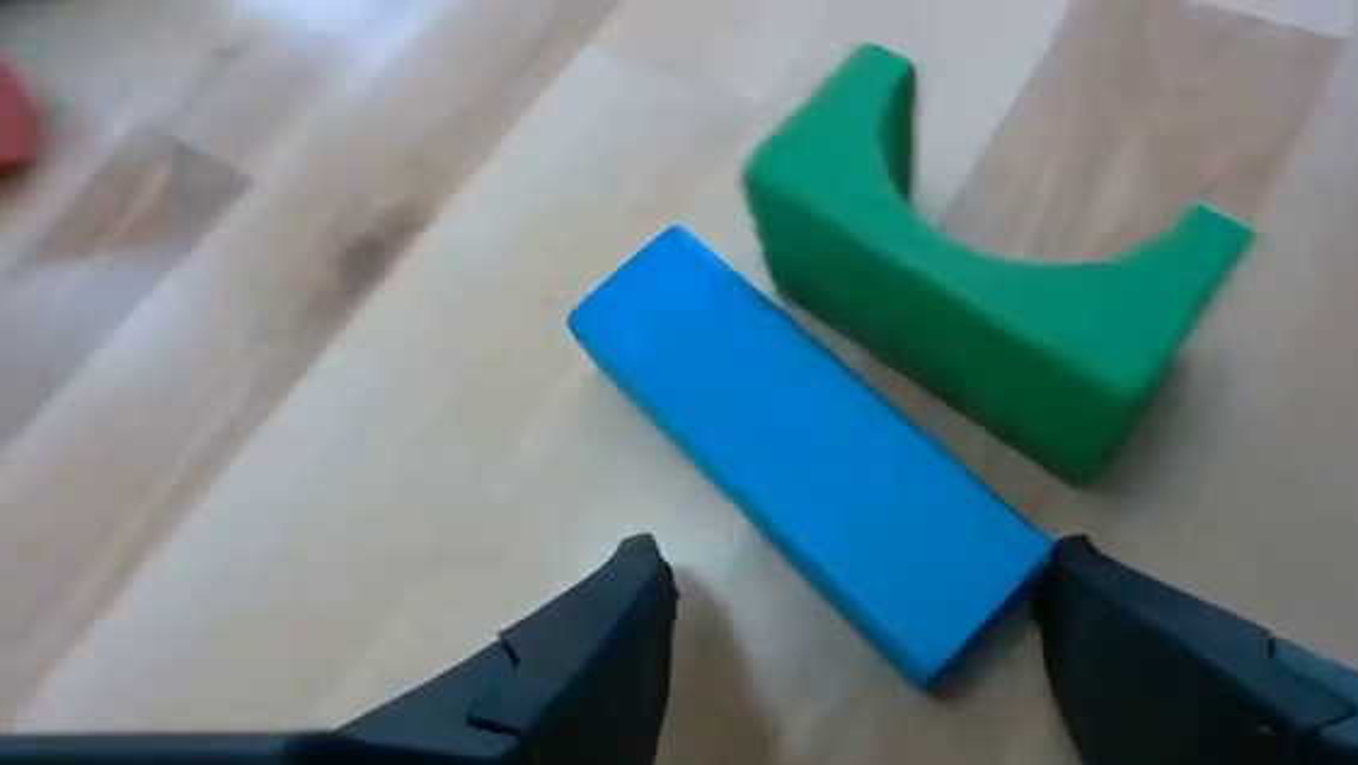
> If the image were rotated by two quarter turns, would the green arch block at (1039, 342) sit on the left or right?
left
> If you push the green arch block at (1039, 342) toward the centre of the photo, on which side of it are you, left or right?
right
